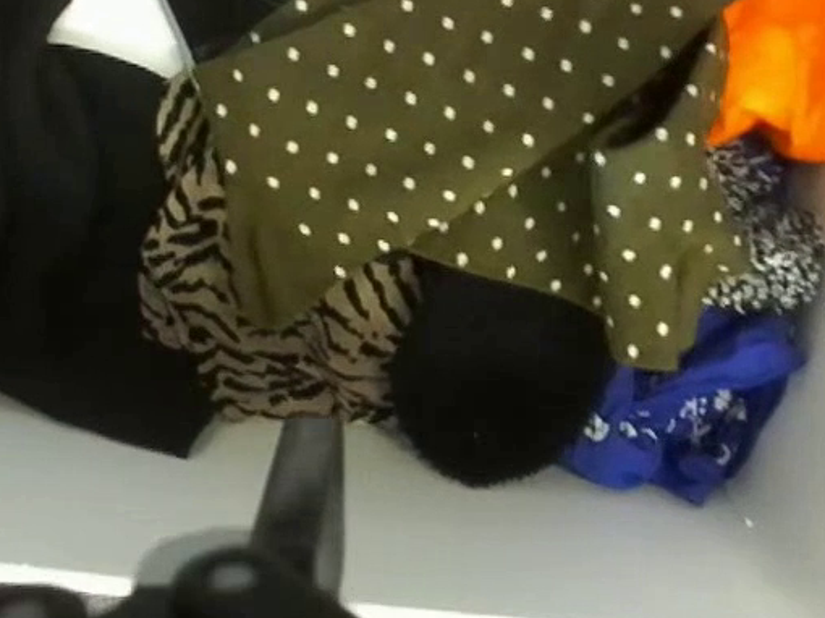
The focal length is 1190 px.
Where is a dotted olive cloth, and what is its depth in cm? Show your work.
Location: (424, 114)
Edges: (199, 67), (707, 124)
Span in the image = sqrt((707 - 199)**2 + (124 - 67)**2) = 511 px
Physical span ~ 17.4 cm
Distance from the camera = focal length * physical span / span in the image = 1190 * 17.4 / 511 = 40.5 cm
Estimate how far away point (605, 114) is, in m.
0.408
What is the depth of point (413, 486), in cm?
48.2
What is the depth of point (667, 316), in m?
0.408
